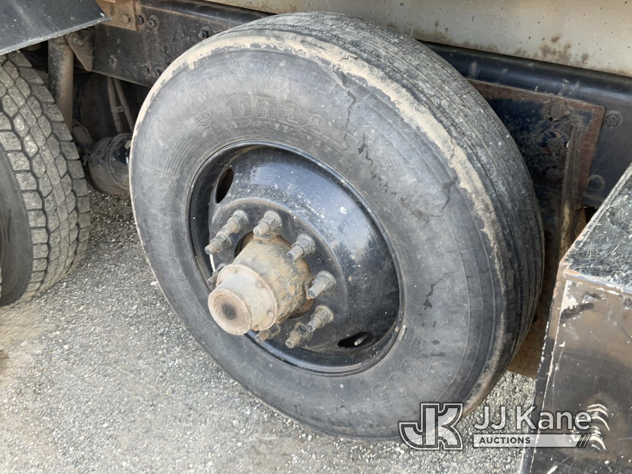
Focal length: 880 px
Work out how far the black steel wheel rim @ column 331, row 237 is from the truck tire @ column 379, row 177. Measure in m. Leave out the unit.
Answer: 0.2
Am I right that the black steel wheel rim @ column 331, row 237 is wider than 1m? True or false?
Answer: false
